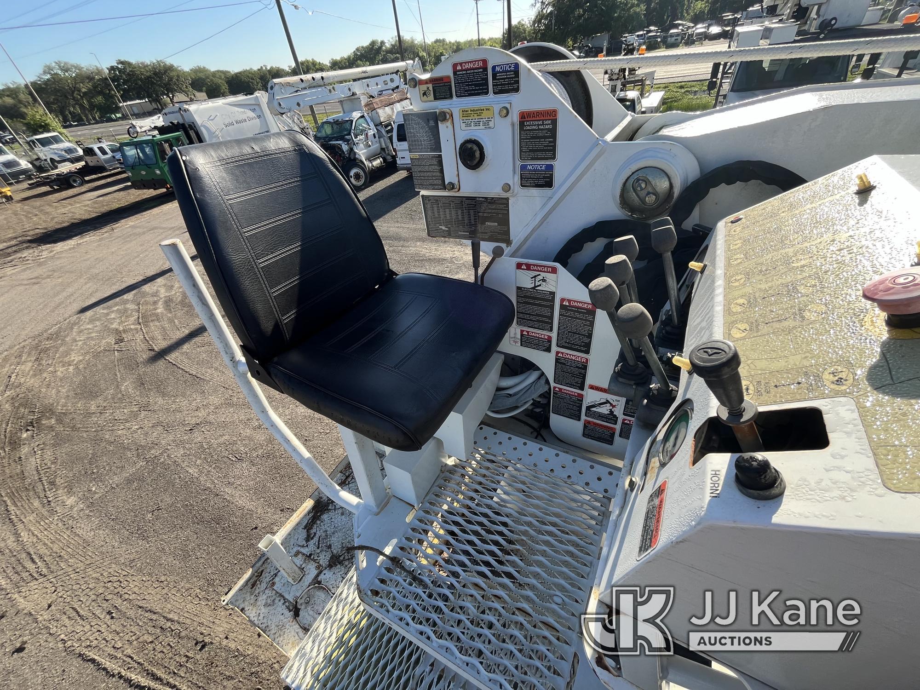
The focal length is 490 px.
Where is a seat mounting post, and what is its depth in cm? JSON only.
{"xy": [244, 377], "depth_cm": 97.9}
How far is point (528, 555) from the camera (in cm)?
93.6
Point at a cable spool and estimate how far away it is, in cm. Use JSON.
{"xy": [561, 78], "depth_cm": 144.6}
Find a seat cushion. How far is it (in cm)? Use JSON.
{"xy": [398, 358], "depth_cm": 92.0}
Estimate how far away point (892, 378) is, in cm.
47.1
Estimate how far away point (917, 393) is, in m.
0.454
